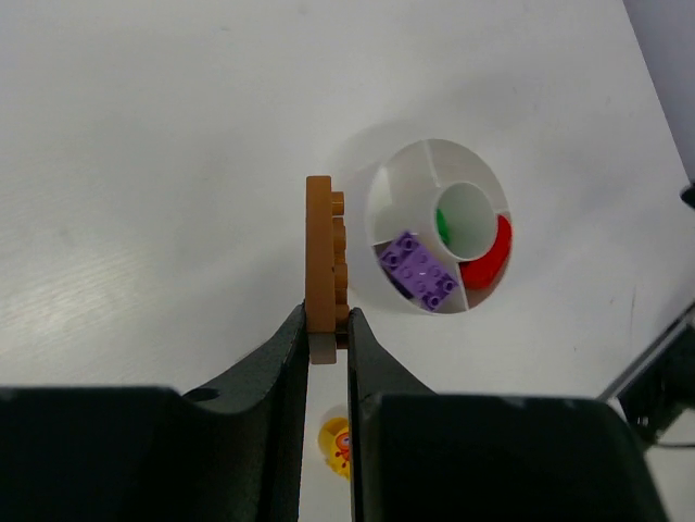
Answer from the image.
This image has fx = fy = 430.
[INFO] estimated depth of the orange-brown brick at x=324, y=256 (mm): 141
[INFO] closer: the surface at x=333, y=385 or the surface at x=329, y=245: surface at x=329, y=245
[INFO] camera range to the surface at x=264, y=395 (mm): 74
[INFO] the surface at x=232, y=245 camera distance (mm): 371
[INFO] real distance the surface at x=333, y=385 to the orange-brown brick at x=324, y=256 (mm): 282
